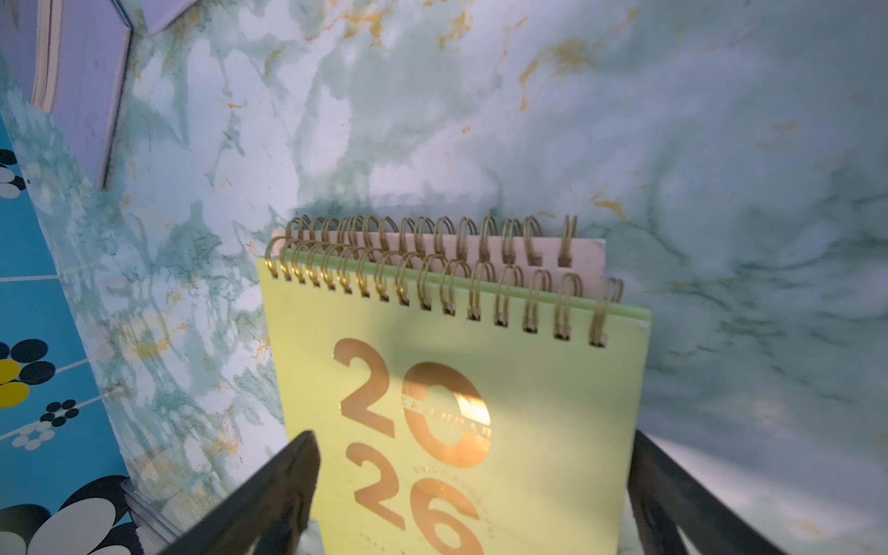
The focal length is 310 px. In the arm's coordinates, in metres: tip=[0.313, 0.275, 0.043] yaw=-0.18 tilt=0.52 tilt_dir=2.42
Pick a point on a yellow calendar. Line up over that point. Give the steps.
Yellow calendar: pixel (460, 378)
Where the gripper would land: (474, 431)
Gap right in the image ≈ -0.004 m
Gap up in the image ≈ 0.018 m
Image right, in the arm's axes = (cos(yaw), sin(yaw)) = (cos(-0.18), sin(-0.18)) = (0.984, -0.179)
Image up, in the arm's axes = (-sin(yaw), cos(yaw)) = (0.179, 0.984)
Move = gap right * image right + gap up * image up = -0.004 * (0.984, -0.179) + 0.018 * (0.179, 0.984) = (-0.001, 0.018) m
Target = tip + move = (0.313, 0.275) + (-0.001, 0.018) = (0.312, 0.293) m
Distance to move = sqrt((-0.001)^2 + 0.018^2) = 0.018 m
Lined up already (within 0.02 m)? 0.018 < 0.02, so yes
